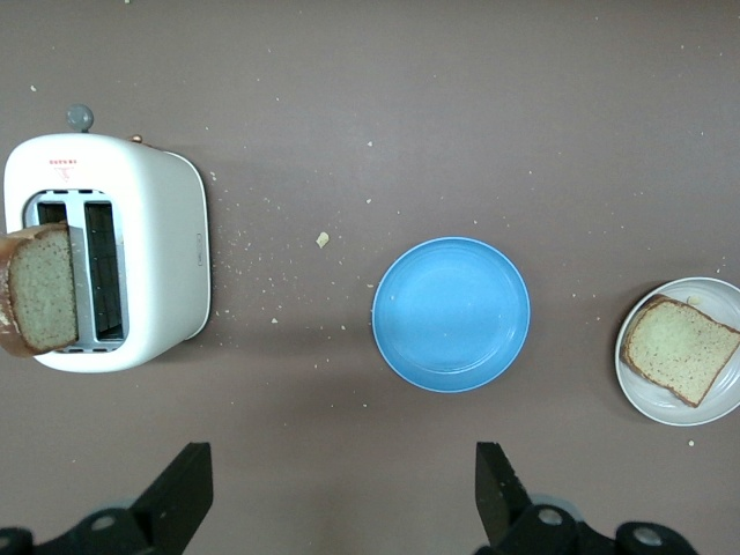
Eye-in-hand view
Would a person carrying the grey knob at <81, 118> over to the plate at <451, 306> have to move it toward the right or the left side of the photo?
Answer:
Right.
In this photo, is the gripper on the right or the left side of the toaster at <130, 199>?
Answer:
Right.
On the screen, to get to the grey knob at <81, 118>, which vertical direction does the plate at <451, 306> need to take?
Answer:
Up.
To get to the toaster at <130, 199>, what vertical direction in the photo does the plate at <451, 306> need to move in?
Answer:
Up.
